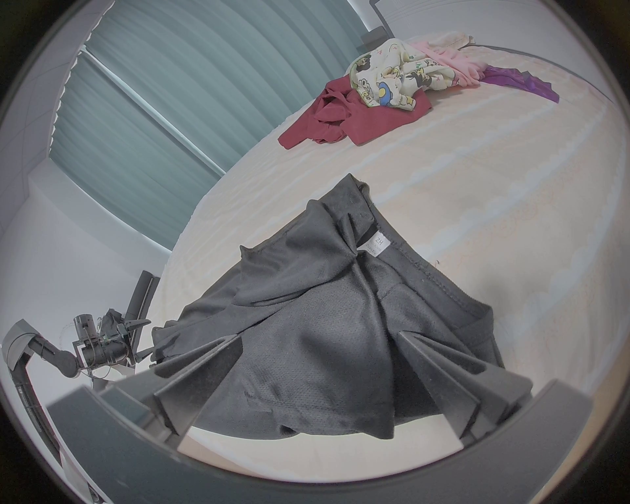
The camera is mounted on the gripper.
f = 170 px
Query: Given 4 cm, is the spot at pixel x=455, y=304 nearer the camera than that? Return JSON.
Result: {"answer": false}
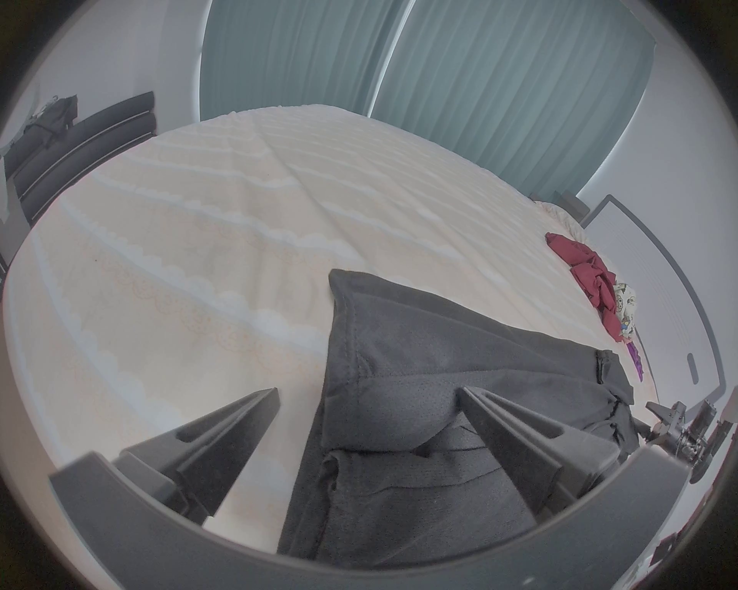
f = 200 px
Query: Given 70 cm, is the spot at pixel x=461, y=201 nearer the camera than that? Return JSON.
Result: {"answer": true}
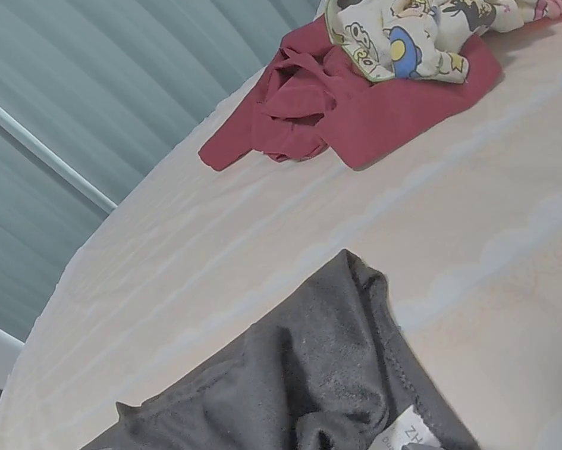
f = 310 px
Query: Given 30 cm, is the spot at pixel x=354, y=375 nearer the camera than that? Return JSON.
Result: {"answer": true}
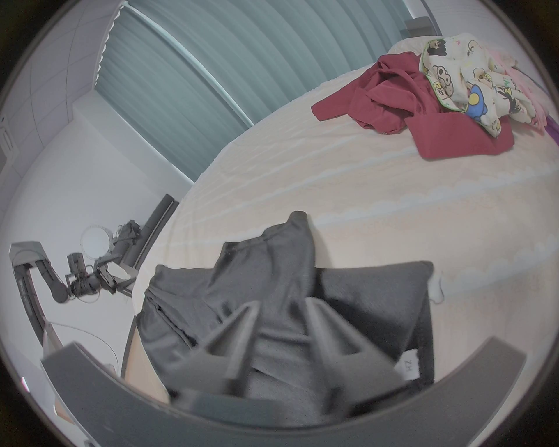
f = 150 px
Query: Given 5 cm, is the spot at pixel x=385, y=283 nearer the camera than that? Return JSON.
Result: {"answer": false}
